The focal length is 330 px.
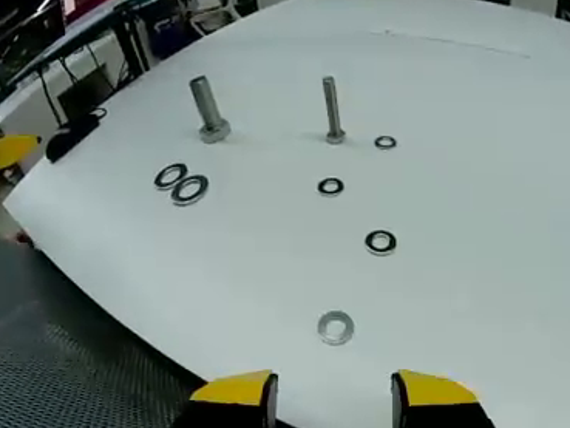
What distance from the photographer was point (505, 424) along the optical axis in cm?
10.2

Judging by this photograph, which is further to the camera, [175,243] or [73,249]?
[73,249]

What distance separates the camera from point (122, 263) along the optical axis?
0.756 ft

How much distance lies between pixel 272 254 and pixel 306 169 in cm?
8.3

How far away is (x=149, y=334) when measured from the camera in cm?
18.1

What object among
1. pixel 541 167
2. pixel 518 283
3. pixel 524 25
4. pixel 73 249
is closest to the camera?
pixel 518 283

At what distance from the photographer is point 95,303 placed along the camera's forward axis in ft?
0.709

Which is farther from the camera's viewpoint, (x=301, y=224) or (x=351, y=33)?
(x=351, y=33)

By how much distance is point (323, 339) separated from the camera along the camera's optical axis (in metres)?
0.158

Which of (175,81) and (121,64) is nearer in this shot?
(175,81)

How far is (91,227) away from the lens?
0.274m

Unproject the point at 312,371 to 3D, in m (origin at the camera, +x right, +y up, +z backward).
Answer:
(0.013, -0.077, -0.147)

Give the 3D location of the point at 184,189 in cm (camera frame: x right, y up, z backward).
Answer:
(-8.8, 2.2, -27.6)

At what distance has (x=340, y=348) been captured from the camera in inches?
6.01

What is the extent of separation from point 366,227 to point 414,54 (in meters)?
0.332

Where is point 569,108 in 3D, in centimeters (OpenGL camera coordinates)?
(32.6, 13.2, -25.8)

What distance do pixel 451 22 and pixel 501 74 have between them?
294mm

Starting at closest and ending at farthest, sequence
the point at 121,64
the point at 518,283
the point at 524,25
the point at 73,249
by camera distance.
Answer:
1. the point at 518,283
2. the point at 73,249
3. the point at 524,25
4. the point at 121,64

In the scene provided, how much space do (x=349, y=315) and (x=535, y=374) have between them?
0.107 m

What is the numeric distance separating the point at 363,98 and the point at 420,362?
10.71 inches

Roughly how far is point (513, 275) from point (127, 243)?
0.277m

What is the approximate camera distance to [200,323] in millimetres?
180

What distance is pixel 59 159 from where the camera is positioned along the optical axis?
432 millimetres
